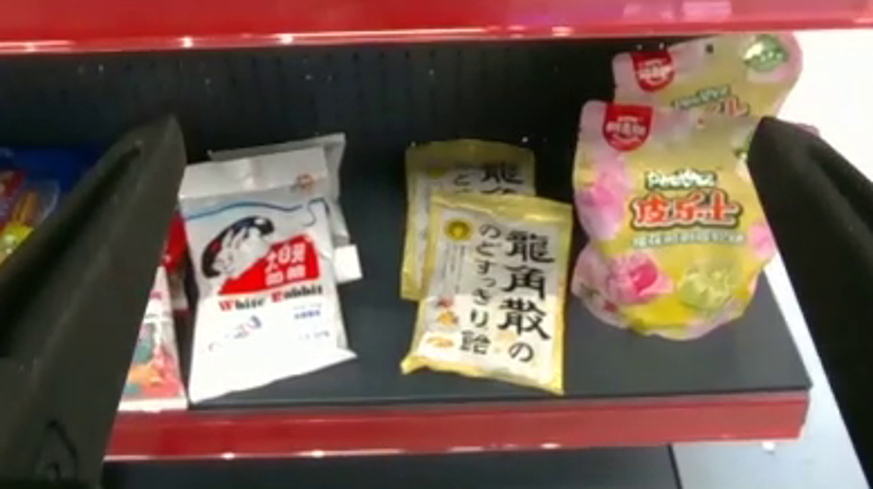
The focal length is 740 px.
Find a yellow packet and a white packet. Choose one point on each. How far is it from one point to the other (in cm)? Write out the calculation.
Yellow packet: pixel (501, 236), depth ≈ 66.9 cm
White packet: pixel (270, 337), depth ≈ 60.8 cm
Offset in the image plane ≈ 21.4 cm
Depth offset = 66.9 - 60.8 = 6.1 cm
Straight-line distance = √(offset in the image plane² + depth offset²) = √(21.4² + 6.1²) = 22.3 cm
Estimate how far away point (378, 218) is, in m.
0.71
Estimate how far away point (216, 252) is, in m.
0.64
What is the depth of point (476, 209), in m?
0.68
